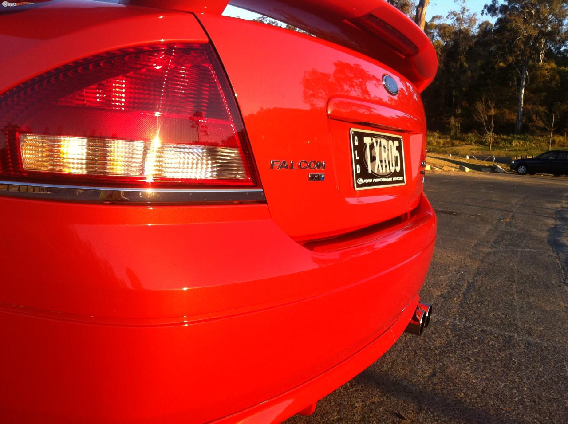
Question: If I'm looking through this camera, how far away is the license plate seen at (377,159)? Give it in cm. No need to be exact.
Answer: 152 centimetres

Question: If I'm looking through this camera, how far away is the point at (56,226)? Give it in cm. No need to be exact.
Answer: 140 centimetres

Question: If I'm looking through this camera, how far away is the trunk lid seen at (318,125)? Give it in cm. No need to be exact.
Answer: 147 centimetres

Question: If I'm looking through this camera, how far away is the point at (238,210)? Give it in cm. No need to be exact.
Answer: 143 centimetres

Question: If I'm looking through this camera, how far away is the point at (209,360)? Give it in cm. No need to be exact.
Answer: 141 centimetres

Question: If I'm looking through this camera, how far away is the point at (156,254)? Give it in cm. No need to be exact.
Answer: 140 centimetres

